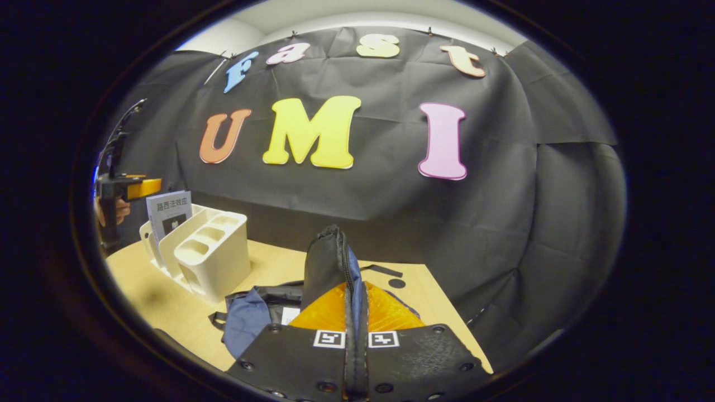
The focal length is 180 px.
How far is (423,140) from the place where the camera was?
492 mm

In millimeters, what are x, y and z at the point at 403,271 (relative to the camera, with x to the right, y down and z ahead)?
(181, 217, 609)

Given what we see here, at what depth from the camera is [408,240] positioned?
0.61 m

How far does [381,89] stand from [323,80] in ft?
0.77

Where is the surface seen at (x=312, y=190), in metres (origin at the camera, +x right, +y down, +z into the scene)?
(-0.133, -0.105, 0.600)

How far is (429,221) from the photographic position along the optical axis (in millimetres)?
571

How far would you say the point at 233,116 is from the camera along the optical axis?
59.2 centimetres

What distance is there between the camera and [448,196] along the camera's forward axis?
525 millimetres

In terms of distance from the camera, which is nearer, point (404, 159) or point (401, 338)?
point (401, 338)

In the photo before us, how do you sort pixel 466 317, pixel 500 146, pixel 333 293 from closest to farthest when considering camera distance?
pixel 333 293, pixel 500 146, pixel 466 317

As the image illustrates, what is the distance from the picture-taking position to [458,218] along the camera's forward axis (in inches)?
21.38

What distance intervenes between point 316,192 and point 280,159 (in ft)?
0.66

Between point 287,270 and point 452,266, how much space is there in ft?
1.90

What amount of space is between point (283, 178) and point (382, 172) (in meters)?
0.34

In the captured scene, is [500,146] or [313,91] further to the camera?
[313,91]

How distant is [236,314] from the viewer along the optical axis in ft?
0.88

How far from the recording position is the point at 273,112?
56.7 cm

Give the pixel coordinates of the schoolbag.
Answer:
[327, 262]
